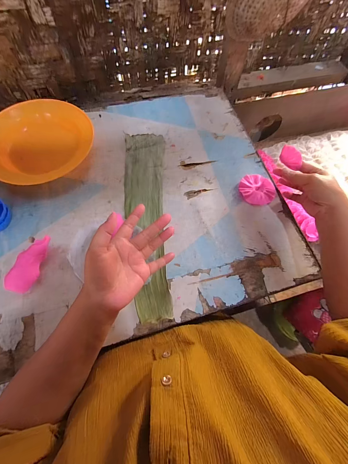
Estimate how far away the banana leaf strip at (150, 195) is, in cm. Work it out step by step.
Edge pixels: (142, 134), (150, 323)
Actual span ≈ 36.5 cm
Apparent span = √((150 - 142)² + (323 - 134)²) = 189 px
Focal length ≈ 220 px
Distance = focal length · actual span / apparent span = 220 · 36.5 / 189 = 42.5 cm
